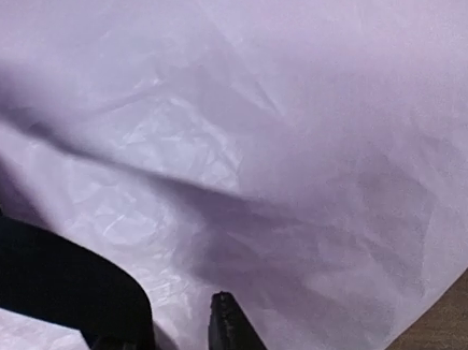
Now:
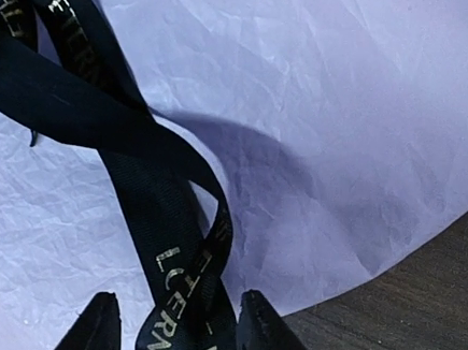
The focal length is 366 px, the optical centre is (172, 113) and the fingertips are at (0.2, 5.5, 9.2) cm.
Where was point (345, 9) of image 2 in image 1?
[251, 103]
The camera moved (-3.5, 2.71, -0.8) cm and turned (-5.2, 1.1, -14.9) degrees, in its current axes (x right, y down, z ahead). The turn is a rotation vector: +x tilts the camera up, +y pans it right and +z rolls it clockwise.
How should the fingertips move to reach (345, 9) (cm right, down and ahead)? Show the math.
Match in image 1: (251, 103)
Lens distortion: too large to triangulate
Depth ~ 10.3 cm
Right of the camera ~ 5.5 cm
Down from the camera ~ -3.3 cm
From the fingertips = (right, down, depth) - fingertips = (5.5, -3.3, 10.3) - (0.2, 5.5, 9.2) = (5.3, -8.8, 1.1) cm
Between the fingers? no
